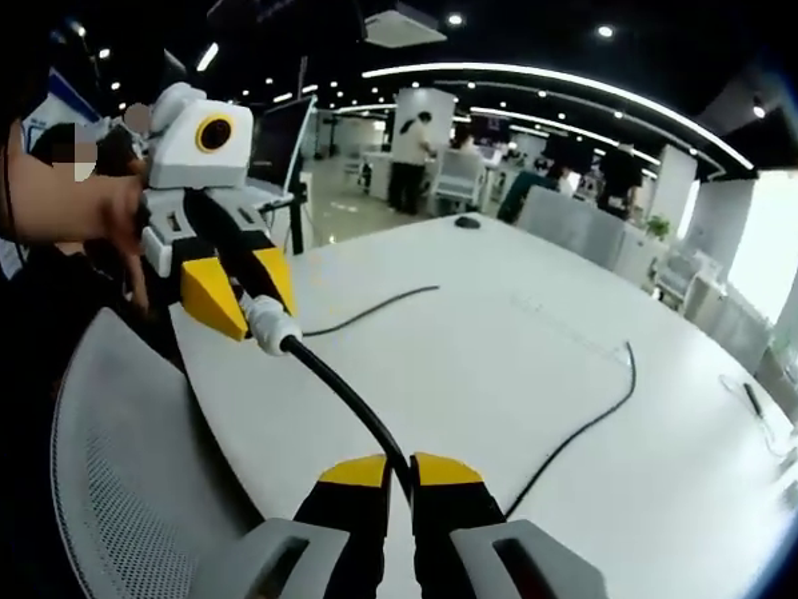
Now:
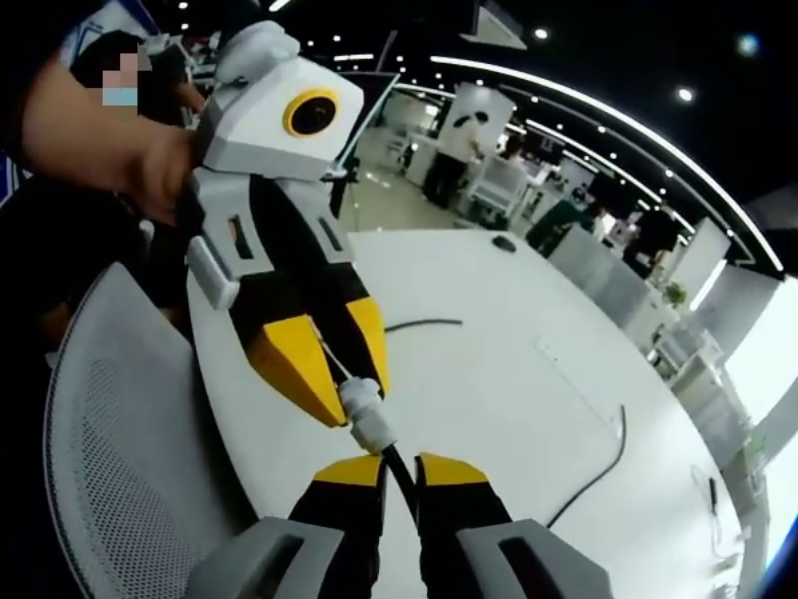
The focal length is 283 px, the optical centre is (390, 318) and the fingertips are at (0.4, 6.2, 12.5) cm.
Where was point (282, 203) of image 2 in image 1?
[204, 205]
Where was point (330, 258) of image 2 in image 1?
[243, 228]
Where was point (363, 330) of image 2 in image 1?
[268, 268]
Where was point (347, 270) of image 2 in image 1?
[254, 233]
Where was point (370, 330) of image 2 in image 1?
[274, 268]
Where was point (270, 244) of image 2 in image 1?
[197, 225]
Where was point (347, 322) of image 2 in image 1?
[254, 264]
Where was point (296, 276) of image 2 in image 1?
[217, 242]
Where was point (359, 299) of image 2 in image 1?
[265, 249]
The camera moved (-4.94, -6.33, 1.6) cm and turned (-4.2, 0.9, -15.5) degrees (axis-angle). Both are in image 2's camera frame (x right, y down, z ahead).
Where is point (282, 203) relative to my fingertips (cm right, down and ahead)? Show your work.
In image 1: (204, 205)
Lens distortion: too large to triangulate
Depth ≈ 13.2 cm
Right of the camera ≈ -5.7 cm
Down from the camera ≈ -6.0 cm
Offset = (right, down, depth) - fingertips = (-5.7, -6.0, 13.2) - (0.4, 6.2, 12.5) = (-6.1, -12.2, 0.7) cm
Is that point where the fingertips would close? no
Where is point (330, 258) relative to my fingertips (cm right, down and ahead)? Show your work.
In image 1: (243, 228)
Lens distortion: too large to triangulate
Depth ≈ 13.5 cm
Right of the camera ≈ -3.0 cm
Down from the camera ≈ -3.0 cm
Offset = (right, down, depth) - fingertips = (-3.0, -3.0, 13.5) - (0.4, 6.2, 12.5) = (-3.4, -9.2, 1.0) cm
Is that point where the fingertips would close? no
